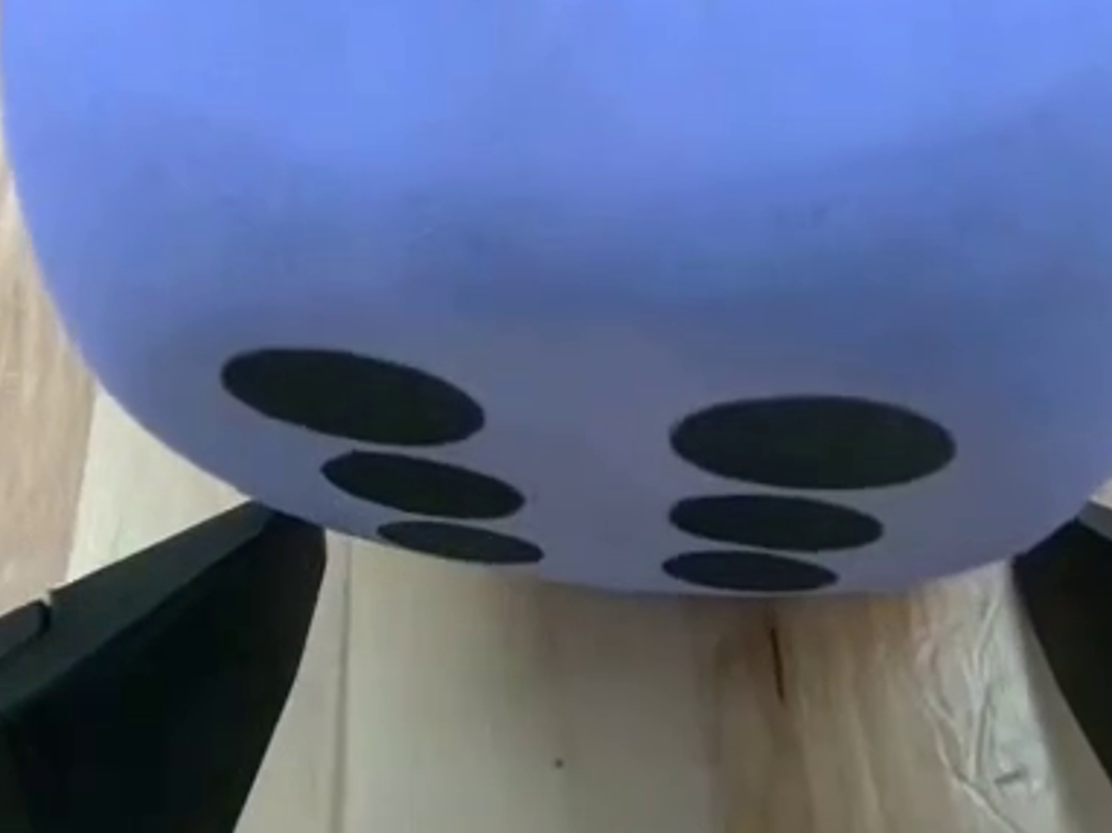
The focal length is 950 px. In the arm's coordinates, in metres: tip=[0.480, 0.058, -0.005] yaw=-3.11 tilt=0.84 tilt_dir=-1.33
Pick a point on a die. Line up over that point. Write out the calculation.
Die: at (633, 184)
Where the gripper would land: (677, 525)
Gap right in the image ≈ 0.007 m (measured in the arm's xy plane; from this camera angle, the point appears left of the landing spot)
Gap up in the image ≈ -0.004 m
Image right, in the arm's axes = (cos(yaw), sin(yaw)) = (cos(-3.11), sin(-3.11)) = (-1.000, -0.032)
Image up, in the arm's axes = (-sin(yaw), cos(yaw)) = (0.032, -1.000)
Move = gap right × image right + gap up × image up = 0.007 × (-1.000, -0.032) + (-0.004) × (0.032, -1.000) = (-0.007, 0.004) m
New position = tip + move = (0.480, 0.058) + (-0.007, 0.004) = (0.473, 0.062) m
Length of the move = √((-0.007)² + 0.004²) = 0.008 m
Lined up to begin with (within 0.02 m)? 0.008 < 0.02, so yes
